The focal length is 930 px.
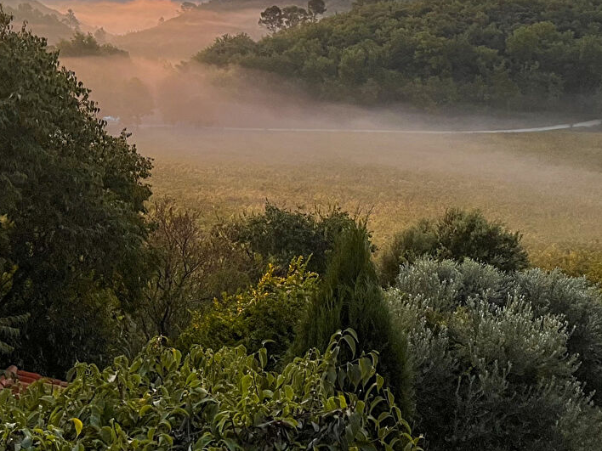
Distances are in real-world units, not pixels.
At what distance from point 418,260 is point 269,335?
3538 mm

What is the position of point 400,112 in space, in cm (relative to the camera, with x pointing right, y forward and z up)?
(593, 5463, 671)

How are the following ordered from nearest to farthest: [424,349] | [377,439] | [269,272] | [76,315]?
[377,439]
[424,349]
[269,272]
[76,315]

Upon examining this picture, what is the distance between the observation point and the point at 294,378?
3776mm

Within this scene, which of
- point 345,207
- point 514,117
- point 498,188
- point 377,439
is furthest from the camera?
point 514,117

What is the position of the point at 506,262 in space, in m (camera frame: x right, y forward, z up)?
(3.46, 15.66, -0.62)

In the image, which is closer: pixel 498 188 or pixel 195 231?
pixel 195 231

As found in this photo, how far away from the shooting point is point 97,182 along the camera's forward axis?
14534 millimetres

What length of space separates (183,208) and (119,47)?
3598cm

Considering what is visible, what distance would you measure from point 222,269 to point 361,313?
887 centimetres

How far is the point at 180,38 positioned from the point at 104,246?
55.9 metres

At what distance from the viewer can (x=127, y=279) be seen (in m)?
14.8

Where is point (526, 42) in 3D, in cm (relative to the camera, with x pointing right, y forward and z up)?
(1397, 5660, 1130)

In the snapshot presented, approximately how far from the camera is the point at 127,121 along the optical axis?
47.4 m

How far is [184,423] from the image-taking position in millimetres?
3463

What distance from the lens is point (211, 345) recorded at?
1056 cm

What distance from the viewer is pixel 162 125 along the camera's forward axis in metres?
49.4

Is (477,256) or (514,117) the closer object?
(477,256)

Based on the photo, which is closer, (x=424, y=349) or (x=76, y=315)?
(x=424, y=349)

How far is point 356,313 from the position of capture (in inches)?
295

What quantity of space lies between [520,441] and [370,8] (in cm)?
5800

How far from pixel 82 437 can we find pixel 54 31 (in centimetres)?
6022

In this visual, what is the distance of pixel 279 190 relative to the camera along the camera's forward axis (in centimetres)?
3162
